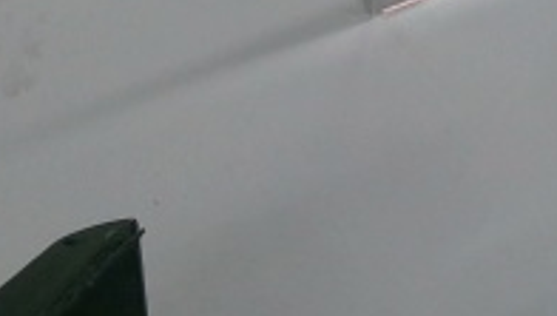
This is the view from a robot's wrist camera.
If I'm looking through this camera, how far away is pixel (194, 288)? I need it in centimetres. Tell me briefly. The range from the camera to pixel (194, 288) is 17.1 centimetres.
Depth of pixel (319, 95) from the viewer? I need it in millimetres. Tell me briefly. From the lens, pixel (319, 95) is about 218 millimetres away.
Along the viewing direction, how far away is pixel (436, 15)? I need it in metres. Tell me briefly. In this image, the depth of pixel (436, 15) is roughly 0.238 metres.
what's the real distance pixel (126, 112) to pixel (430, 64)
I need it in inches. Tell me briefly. Between pixel (126, 112) and pixel (430, 64), the distance is 4.3 inches.
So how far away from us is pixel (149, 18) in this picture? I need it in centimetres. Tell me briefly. From where the picture was taken, pixel (149, 18) is about 26.8 centimetres away.
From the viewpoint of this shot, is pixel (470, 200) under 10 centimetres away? No
